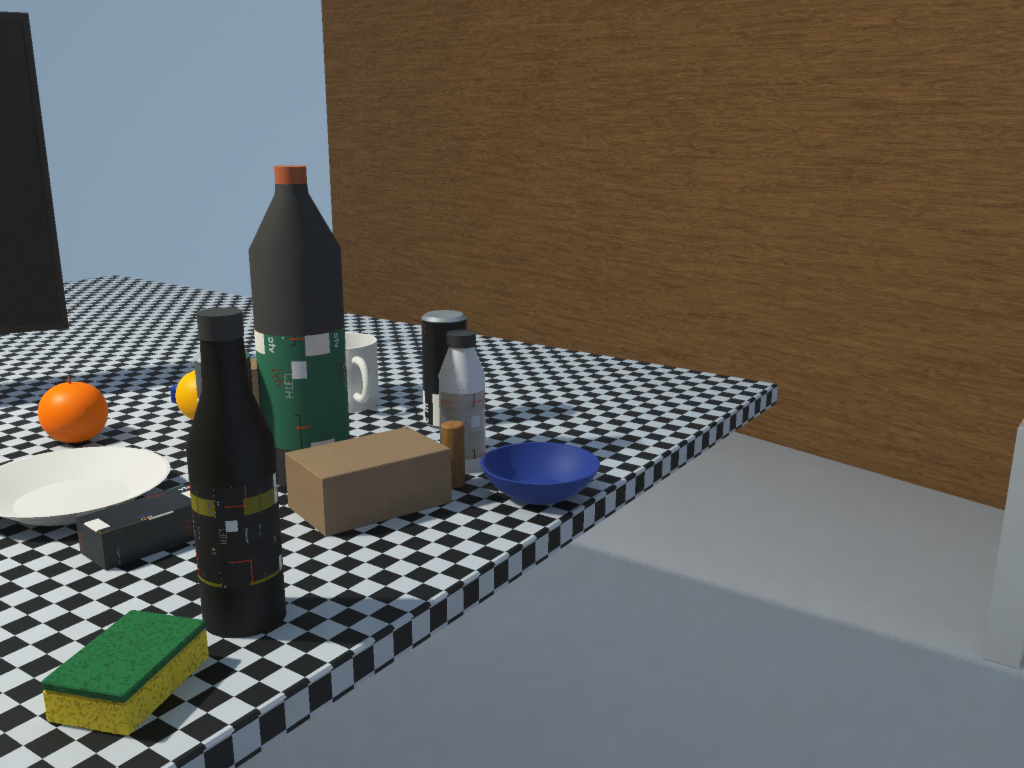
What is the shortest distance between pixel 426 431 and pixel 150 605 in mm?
446

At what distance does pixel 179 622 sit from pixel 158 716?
0.07 metres

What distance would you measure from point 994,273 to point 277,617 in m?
3.02

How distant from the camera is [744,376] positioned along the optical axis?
3.91m

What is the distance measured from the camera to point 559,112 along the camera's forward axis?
4415 mm

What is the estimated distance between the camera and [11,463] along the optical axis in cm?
94.8

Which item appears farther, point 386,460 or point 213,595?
point 386,460

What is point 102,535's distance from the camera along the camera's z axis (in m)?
0.77

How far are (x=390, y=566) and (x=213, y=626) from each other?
0.16 metres

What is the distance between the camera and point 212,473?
64.6cm

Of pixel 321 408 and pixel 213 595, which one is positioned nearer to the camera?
pixel 213 595

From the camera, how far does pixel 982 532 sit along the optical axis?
304.8 centimetres

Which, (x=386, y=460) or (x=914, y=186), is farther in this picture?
(x=914, y=186)

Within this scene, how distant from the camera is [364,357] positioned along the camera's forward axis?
3.874 feet

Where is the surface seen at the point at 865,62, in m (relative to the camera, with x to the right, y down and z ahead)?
(1.220, -1.110, 3.293)

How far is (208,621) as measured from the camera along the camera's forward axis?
68.5 cm

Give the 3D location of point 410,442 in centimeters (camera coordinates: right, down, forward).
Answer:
(-9.8, 5.6, 91.7)
